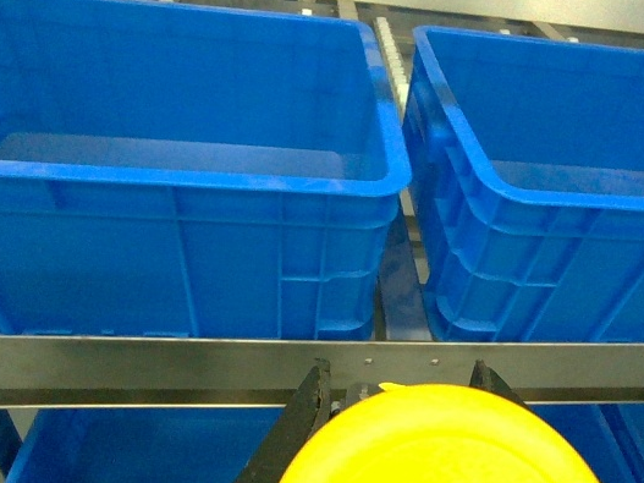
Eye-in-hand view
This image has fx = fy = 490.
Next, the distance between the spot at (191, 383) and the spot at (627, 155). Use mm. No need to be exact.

613

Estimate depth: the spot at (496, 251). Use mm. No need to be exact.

330

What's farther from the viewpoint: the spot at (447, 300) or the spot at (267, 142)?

spot at (267, 142)

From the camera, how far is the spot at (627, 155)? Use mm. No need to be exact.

636

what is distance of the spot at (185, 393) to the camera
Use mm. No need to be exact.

404

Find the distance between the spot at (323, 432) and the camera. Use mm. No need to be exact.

69

